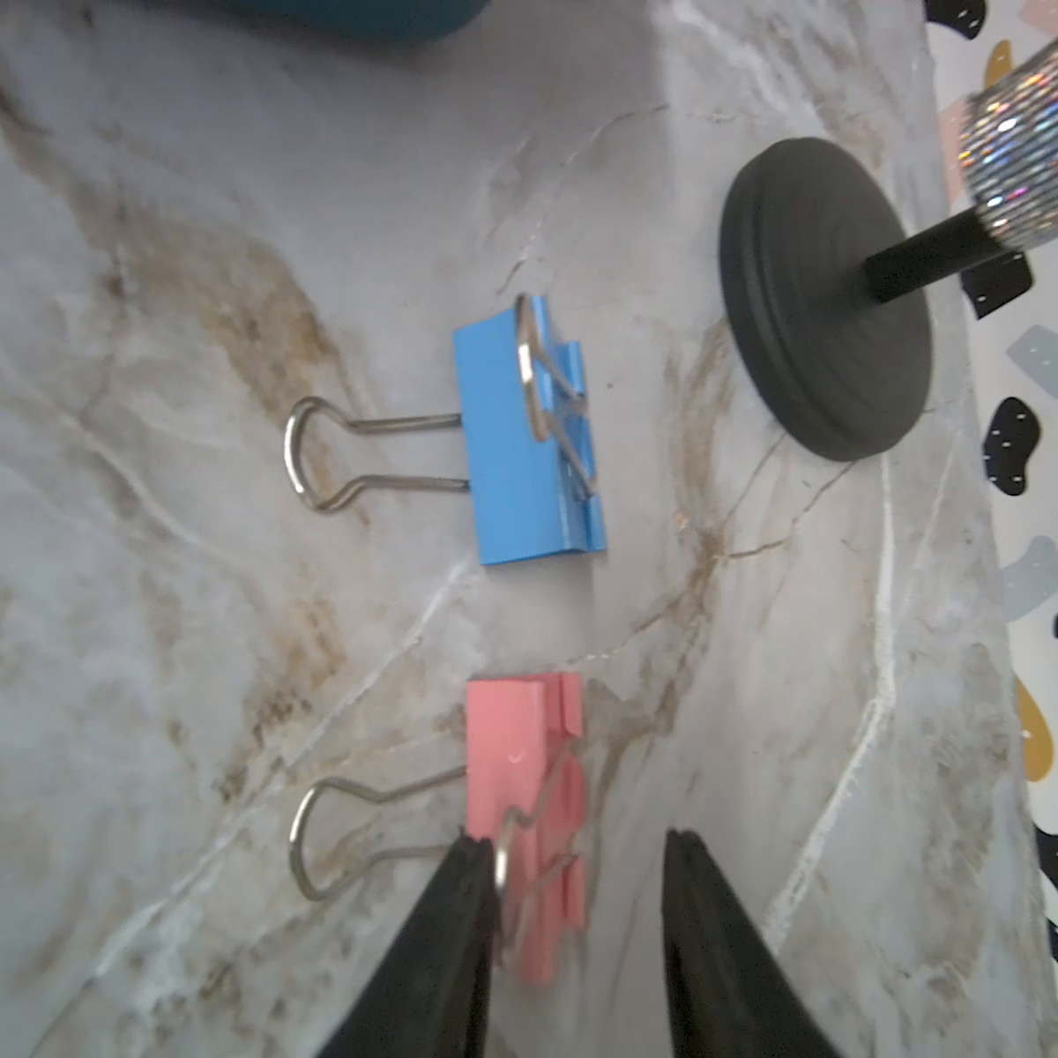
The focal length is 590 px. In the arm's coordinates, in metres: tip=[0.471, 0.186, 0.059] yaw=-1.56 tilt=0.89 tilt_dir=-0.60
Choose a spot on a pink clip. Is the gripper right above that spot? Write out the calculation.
Pink clip: at (525, 742)
Spot straight below the gripper: (524, 836)
Gap right in the image ≈ 0.001 m
Gap up in the image ≈ 0.015 m
Image right, in the arm's axes = (cos(yaw), sin(yaw)) = (cos(-1.56), sin(-1.56)) = (0.011, -1.000)
Image up, in the arm's axes = (-sin(yaw), cos(yaw)) = (1.000, 0.011)
Move = gap right * image right + gap up * image up = 0.001 * (0.011, -1.000) + 0.015 * (1.000, 0.011) = (0.015, -0.001) m
New position = tip + move = (0.471, 0.186) + (0.015, -0.001) = (0.486, 0.185) m
Distance to move = sqrt(0.015^2 + (-0.001)^2) = 0.015 m
Lined up (within 0.02 m)? 0.015 < 0.02, so yes
